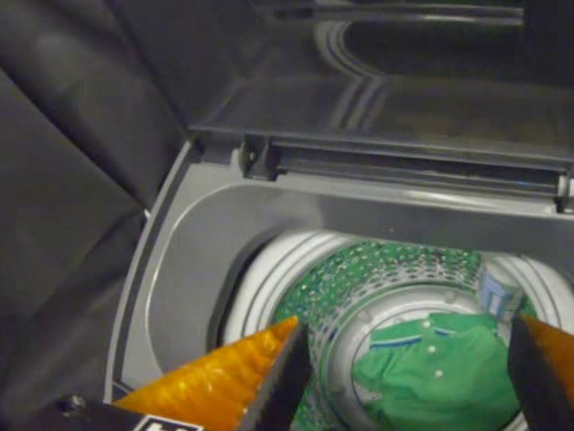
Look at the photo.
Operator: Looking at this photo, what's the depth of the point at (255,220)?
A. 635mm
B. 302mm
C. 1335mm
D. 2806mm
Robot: B. 302mm
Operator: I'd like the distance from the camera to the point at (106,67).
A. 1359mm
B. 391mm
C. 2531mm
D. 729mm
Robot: D. 729mm
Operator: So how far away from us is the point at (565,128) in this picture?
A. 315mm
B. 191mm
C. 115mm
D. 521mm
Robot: B. 191mm
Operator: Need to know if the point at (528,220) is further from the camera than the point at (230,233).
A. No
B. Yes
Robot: A. No
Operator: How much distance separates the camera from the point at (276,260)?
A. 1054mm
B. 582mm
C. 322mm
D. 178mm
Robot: C. 322mm
